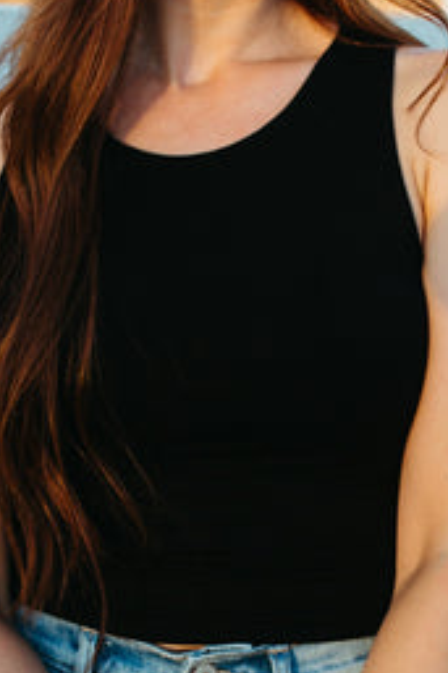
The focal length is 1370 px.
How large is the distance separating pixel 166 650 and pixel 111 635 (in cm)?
6

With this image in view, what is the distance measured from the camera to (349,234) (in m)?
1.19

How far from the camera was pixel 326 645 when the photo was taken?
1.19m

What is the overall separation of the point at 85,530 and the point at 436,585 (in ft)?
1.04

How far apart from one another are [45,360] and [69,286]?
2.8 inches

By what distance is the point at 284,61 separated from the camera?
134cm

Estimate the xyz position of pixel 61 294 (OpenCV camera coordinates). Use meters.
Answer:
(-0.14, -0.04, 1.20)

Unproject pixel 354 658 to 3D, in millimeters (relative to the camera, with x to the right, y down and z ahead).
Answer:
(117, 285, 1193)

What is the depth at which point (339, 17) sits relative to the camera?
140 cm

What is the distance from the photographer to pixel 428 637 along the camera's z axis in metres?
1.12

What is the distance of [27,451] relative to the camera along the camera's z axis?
1.21 meters

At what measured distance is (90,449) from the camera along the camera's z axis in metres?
1.22

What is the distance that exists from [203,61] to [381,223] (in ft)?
0.99

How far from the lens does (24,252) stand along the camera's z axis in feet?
3.98

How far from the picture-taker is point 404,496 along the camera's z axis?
47.0 inches

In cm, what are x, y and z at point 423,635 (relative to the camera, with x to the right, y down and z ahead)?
(17, 25, 112)
